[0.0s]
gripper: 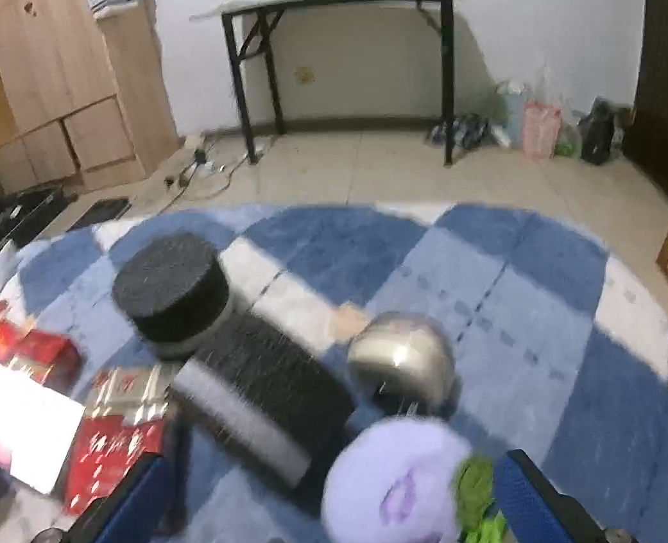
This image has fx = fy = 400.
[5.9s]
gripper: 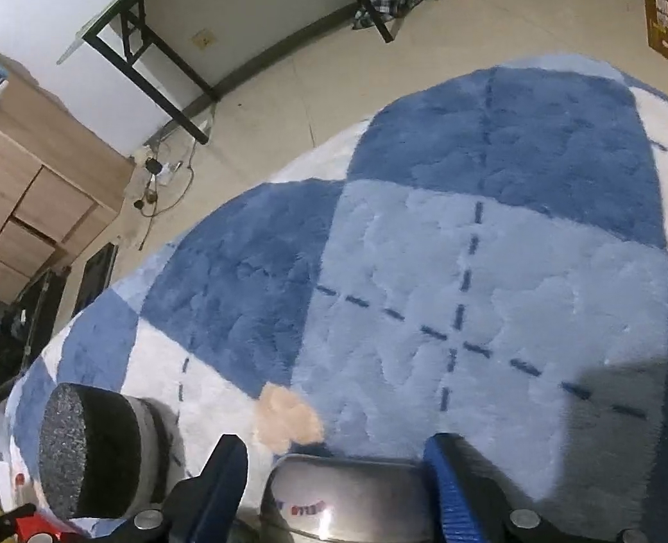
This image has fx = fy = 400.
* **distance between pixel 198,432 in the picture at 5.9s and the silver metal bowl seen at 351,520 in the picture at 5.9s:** 121mm
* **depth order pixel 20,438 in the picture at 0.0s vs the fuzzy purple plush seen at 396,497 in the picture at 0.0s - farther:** Pixel 20,438 in the picture at 0.0s
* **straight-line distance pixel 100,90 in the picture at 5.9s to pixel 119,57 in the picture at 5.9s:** 495mm
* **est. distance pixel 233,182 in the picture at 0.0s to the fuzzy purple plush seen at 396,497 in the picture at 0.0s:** 1523mm
